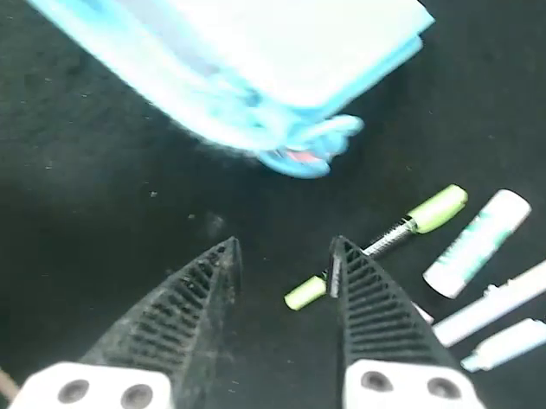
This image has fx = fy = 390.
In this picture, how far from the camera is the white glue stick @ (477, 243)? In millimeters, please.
279 mm.
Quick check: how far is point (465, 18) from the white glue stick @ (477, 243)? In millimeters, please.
166 mm.
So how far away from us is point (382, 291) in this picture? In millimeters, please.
105 mm.
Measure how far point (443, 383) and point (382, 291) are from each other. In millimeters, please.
30 mm.
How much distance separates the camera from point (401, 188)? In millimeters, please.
278 mm.
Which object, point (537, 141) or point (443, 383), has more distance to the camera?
Point (537, 141).
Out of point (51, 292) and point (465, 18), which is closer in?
Point (51, 292).
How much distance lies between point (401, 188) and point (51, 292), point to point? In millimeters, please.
238 mm.
